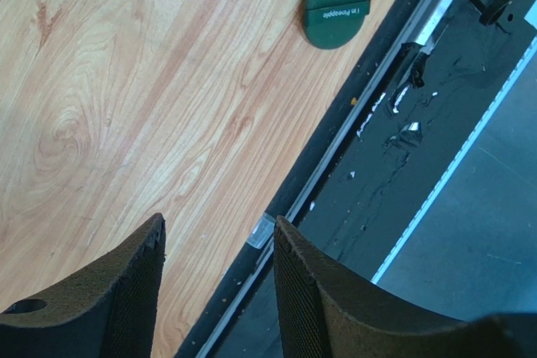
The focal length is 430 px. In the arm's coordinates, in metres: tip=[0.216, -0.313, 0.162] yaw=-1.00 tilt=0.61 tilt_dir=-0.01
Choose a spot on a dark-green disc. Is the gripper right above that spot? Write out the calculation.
Dark-green disc: at (337, 5)
Going straight down, the gripper lands at: (136, 119)
Offset right in the image ≈ 0.141 m
Offset up in the image ≈ 0.071 m
Image right, in the arm's axes = (cos(yaw), sin(yaw)) = (cos(-1.00), sin(-1.00)) = (0.540, -0.841)
Image up, in the arm's axes = (-sin(yaw), cos(yaw)) = (0.841, 0.540)
Move = offset right × image right + offset up × image up = 0.141 × (0.540, -0.841) + 0.071 × (0.841, 0.540) = (0.136, -0.080) m
Goal = tip + move = (0.216, -0.313) + (0.136, -0.080) = (0.352, -0.393) m
Length of the move = √(0.136² + (-0.080)²) = 0.158 m
Lined up (within 0.02 m)? 0.158 ≥ 0.02, so no
